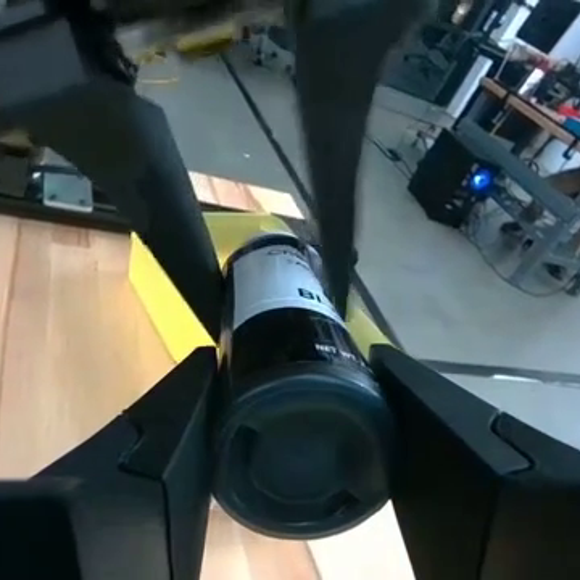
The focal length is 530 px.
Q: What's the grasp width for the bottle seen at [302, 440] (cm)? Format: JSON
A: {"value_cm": 2.6}
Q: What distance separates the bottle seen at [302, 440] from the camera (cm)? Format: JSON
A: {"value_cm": 8.3}
